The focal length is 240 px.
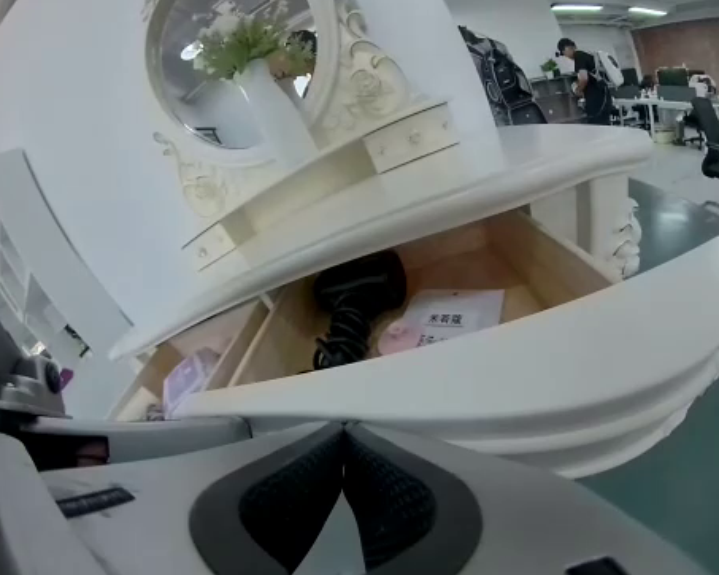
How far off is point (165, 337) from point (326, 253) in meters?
0.306

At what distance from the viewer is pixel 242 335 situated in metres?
0.272

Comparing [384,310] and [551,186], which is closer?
[551,186]

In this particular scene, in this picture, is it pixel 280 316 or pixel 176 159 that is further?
pixel 176 159

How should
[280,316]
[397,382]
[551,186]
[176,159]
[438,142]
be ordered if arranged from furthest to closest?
[176,159] → [438,142] → [280,316] → [551,186] → [397,382]

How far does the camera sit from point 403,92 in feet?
1.427

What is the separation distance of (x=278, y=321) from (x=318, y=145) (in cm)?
39.2

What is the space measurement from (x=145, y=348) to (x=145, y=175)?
58.1cm

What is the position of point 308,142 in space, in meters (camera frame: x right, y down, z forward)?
(-0.100, -0.297, 0.443)

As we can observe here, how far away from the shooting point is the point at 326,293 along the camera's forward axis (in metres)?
0.302

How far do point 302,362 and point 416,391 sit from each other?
0.709ft

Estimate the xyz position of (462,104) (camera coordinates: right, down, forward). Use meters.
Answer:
(0.236, -0.416, 0.453)

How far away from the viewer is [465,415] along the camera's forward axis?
0.081 meters

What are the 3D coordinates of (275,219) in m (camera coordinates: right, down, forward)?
(-0.215, -0.176, 0.585)

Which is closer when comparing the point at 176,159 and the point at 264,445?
the point at 264,445

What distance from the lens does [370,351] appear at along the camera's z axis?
0.254 m

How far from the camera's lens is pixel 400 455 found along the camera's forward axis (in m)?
0.067

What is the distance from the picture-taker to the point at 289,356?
270mm

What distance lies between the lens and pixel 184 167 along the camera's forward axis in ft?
1.758

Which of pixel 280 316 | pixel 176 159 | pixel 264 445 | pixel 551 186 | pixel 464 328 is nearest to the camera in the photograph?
pixel 264 445

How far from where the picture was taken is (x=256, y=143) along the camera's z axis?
20.56 inches

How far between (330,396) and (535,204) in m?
0.263

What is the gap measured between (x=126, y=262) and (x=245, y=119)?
2.523ft
